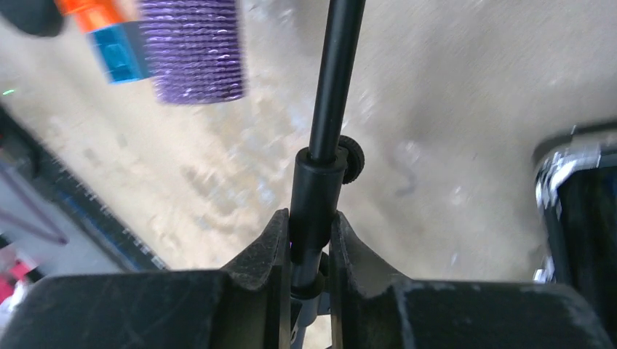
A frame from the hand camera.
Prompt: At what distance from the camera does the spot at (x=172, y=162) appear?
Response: 0.281 meters.

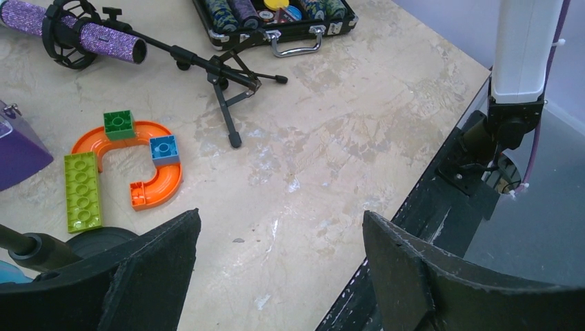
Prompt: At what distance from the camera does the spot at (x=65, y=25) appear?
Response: 0.387 meters.

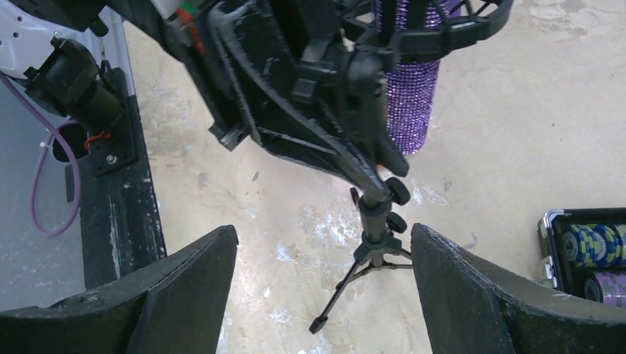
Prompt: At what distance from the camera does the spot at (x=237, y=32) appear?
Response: 0.138 meters.

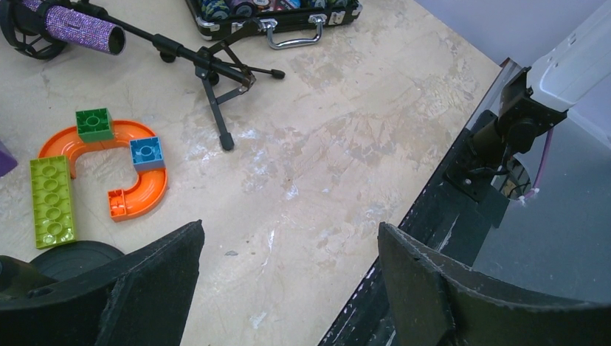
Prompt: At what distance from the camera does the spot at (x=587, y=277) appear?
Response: 0.479 meters.

